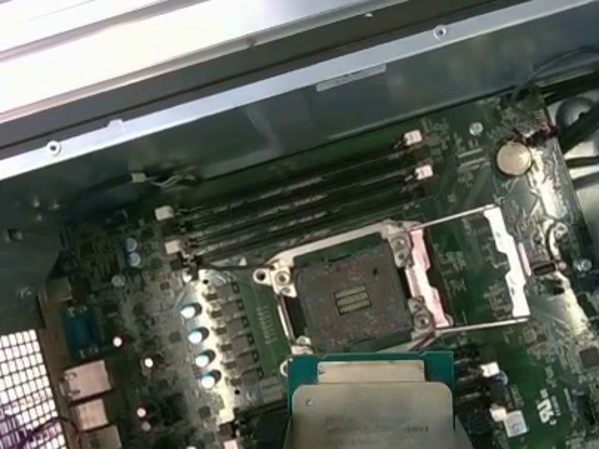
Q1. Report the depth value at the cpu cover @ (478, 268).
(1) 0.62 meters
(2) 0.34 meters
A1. 2

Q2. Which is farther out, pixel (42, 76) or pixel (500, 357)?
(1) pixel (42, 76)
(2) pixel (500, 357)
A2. 1

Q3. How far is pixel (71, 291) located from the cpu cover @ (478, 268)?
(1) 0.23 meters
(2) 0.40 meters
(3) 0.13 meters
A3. 1

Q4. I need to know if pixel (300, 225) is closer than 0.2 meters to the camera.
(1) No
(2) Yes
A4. 1

